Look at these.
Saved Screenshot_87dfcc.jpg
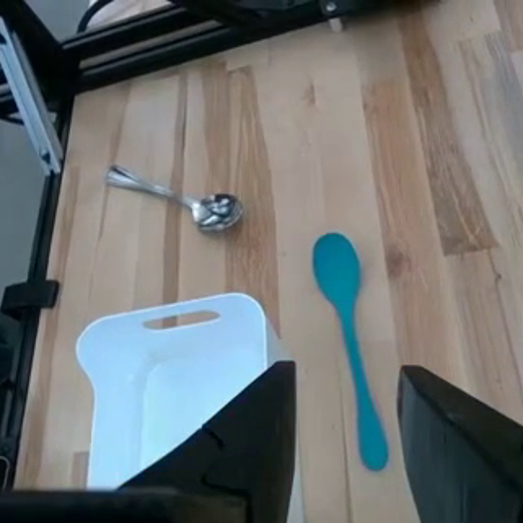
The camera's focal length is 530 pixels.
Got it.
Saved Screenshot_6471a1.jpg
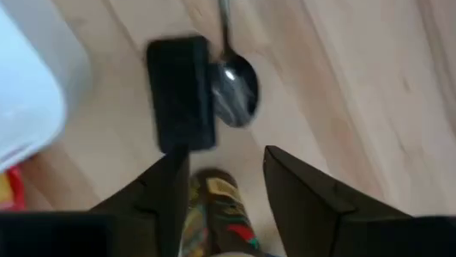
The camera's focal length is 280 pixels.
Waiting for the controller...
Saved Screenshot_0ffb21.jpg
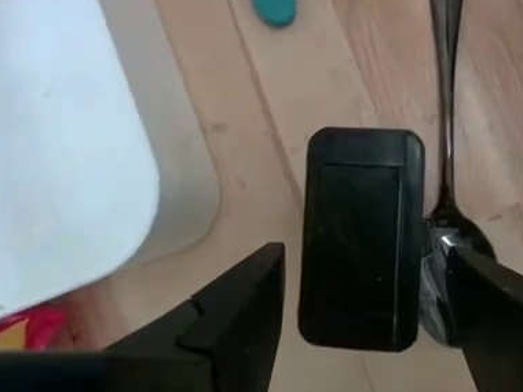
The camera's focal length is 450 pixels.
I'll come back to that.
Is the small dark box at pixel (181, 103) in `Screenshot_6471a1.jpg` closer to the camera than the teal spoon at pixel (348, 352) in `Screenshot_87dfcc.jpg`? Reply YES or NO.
YES
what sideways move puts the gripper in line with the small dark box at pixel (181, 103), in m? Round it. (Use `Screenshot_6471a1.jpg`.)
left: 0.02 m
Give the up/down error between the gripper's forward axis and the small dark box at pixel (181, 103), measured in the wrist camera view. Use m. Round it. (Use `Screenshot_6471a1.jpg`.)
up: 0.01 m
